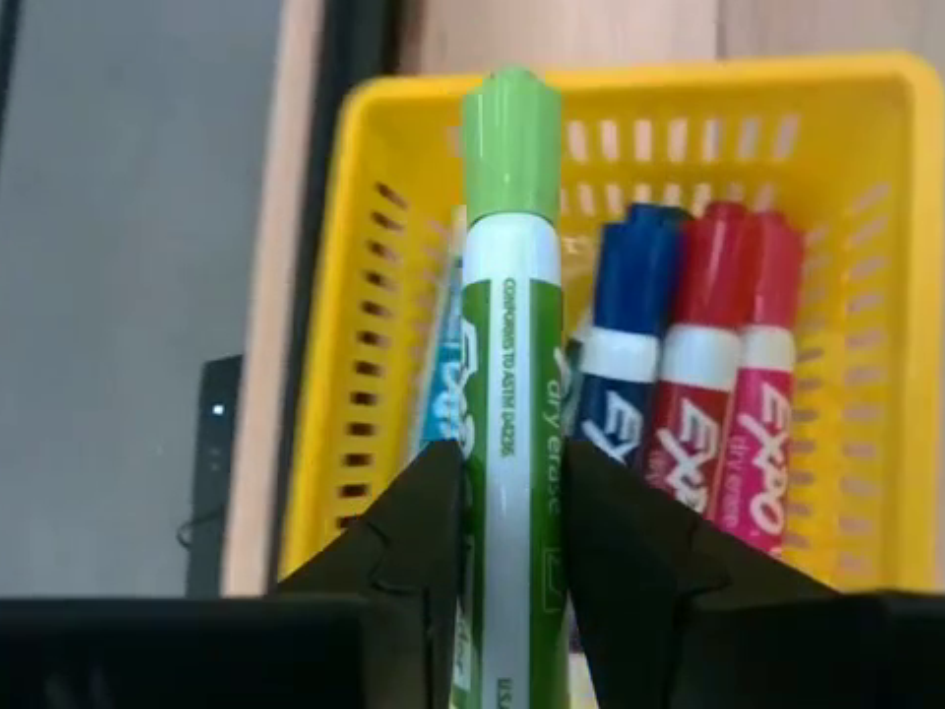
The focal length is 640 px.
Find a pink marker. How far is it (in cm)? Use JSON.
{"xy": [751, 515], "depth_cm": 13.1}
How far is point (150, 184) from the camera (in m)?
1.337
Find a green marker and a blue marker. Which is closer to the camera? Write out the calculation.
Green marker: at (514, 658), depth ≈ 8.4 cm
Blue marker: at (636, 276), depth ≈ 14.1 cm
Depths: 8.4 < 14.1
Closer: green marker
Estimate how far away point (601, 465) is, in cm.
9.2
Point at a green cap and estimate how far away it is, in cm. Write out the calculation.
Position in the image: (514, 105)
Opposite edges: (463, 146), (560, 146)
Size in the image = 560 - 463 = 97 px
Real size ≈ 1.7 cm
Depth = focal length · real size / size in the image = 640 · 1.7 / 97 = 11.2 cm
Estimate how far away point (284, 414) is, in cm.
19.0
